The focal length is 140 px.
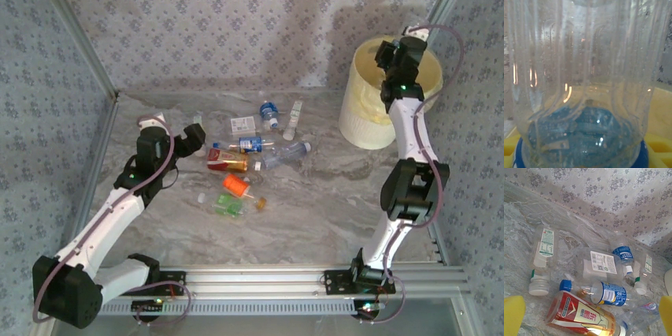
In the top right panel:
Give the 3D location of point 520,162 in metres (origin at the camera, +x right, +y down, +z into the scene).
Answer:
(-0.032, 0.038, 0.063)

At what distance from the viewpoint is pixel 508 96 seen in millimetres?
278

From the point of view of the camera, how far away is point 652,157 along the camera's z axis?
0.059m

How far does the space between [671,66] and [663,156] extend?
0.788ft

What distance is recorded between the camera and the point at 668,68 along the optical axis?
0.267 meters

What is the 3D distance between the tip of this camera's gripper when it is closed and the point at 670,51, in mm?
237

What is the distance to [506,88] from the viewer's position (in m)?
0.267

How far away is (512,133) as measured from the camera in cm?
16.6

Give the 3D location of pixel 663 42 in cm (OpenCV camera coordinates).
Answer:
(13.8, -7.5, 25.7)

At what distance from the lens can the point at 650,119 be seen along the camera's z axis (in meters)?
0.230

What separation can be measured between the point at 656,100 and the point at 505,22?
0.866 ft

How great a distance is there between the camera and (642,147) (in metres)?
0.067

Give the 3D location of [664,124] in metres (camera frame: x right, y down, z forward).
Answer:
(0.117, 0.062, 0.215)

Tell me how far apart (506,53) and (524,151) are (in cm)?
22.1

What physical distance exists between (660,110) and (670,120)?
0.018m

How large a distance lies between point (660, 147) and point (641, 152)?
1.4 centimetres

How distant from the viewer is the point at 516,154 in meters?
0.060

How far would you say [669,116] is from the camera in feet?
0.668
